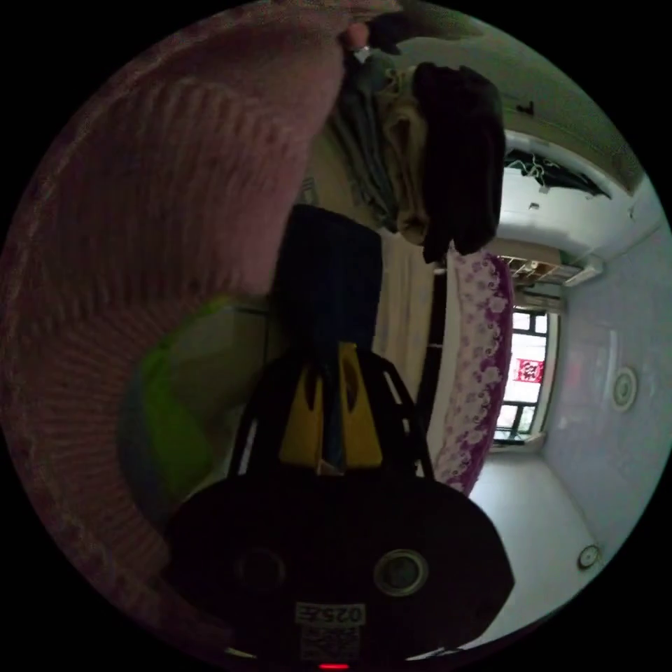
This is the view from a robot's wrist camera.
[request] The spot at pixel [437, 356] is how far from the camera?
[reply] The spot at pixel [437, 356] sits 1035 mm from the camera.
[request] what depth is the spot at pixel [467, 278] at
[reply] By my estimate, the spot at pixel [467, 278] is 913 mm from the camera.
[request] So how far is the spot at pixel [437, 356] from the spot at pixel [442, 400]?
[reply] The distance from the spot at pixel [437, 356] to the spot at pixel [442, 400] is 242 mm.
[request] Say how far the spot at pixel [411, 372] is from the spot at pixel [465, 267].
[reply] The spot at pixel [411, 372] and the spot at pixel [465, 267] sit about 656 mm from each other.
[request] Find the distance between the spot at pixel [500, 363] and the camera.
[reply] The estimated depth of the spot at pixel [500, 363] from the camera is 856 mm.
